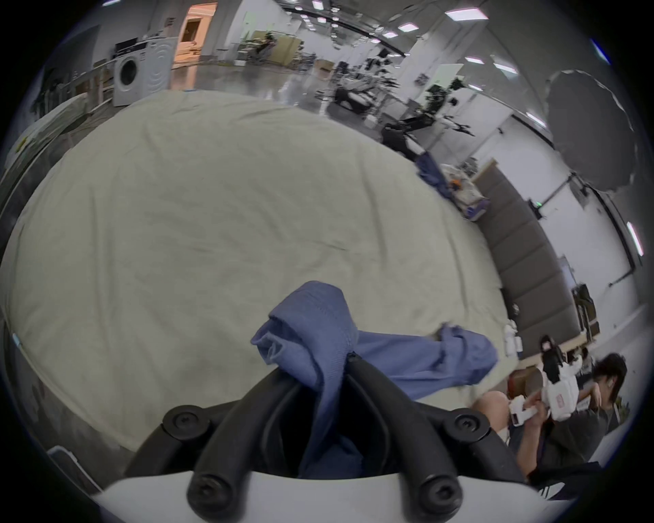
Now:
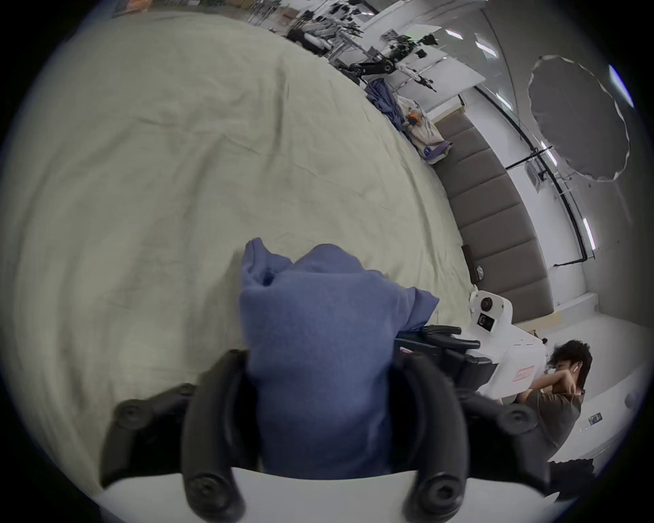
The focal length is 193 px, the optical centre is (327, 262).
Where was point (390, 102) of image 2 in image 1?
[436, 172]
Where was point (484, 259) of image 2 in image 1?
[521, 297]
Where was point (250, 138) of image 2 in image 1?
[372, 251]
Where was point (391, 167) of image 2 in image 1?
[438, 242]
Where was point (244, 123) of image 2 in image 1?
[367, 242]
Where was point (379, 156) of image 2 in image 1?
[429, 238]
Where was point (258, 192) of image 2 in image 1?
[381, 278]
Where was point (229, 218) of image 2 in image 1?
[374, 290]
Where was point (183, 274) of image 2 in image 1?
[364, 308]
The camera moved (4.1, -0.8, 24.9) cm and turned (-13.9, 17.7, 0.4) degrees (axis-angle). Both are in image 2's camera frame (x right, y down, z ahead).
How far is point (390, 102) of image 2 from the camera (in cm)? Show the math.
Match in image 1: (436, 172)
Lens distortion: too large to triangulate
Depth ≈ 64.1 cm
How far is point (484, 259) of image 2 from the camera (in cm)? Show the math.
Match in image 1: (521, 297)
Lens distortion: too large to triangulate
Depth ≈ 64.7 cm
